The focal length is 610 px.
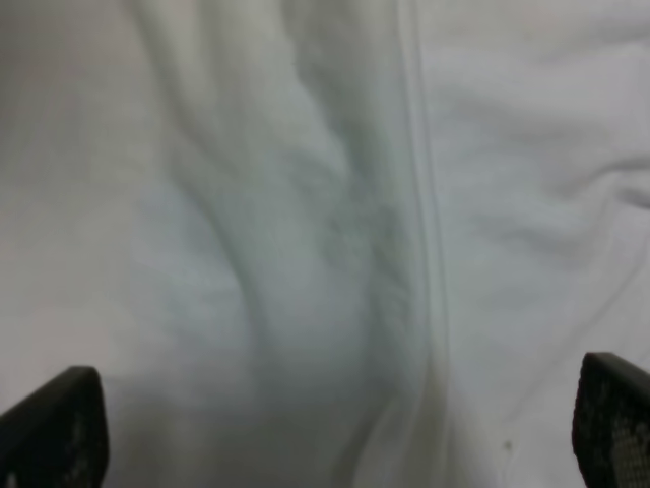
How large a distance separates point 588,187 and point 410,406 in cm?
9.4

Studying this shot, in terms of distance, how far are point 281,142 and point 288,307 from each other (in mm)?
53

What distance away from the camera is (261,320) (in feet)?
0.636

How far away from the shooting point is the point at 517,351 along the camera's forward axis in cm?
21.9

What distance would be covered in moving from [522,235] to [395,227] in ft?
0.146

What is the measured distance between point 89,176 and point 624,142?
166mm

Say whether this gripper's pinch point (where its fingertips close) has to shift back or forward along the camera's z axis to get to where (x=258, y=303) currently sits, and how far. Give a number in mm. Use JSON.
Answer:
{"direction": "forward", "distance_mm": 72}

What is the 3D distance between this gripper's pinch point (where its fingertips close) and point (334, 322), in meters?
0.081

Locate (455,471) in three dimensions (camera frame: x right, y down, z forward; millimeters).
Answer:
(48, 81, 223)

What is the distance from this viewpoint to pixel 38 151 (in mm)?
166

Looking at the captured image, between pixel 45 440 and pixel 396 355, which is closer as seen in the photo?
pixel 45 440

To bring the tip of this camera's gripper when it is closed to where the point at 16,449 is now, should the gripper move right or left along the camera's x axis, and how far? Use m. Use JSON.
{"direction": "left", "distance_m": 0.048}

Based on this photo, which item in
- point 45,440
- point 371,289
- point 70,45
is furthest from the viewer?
point 371,289

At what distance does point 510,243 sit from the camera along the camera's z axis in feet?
0.670

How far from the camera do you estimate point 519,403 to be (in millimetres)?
226

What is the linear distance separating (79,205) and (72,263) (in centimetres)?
1.8

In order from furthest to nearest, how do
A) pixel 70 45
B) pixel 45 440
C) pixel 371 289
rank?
1. pixel 371 289
2. pixel 70 45
3. pixel 45 440

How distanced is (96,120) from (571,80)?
0.140 metres

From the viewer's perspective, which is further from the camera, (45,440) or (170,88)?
(170,88)

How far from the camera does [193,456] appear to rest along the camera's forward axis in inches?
8.07

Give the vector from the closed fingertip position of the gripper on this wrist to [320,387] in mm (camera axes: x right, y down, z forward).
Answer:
(-6, 16, 86)

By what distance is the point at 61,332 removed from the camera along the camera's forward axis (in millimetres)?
184

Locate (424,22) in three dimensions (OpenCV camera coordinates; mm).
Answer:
(29, -64, 175)

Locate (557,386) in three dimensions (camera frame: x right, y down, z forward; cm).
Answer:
(8.6, 5.1, 22.7)

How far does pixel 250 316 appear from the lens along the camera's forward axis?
0.631 feet

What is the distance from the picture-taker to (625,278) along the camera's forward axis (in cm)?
21.8
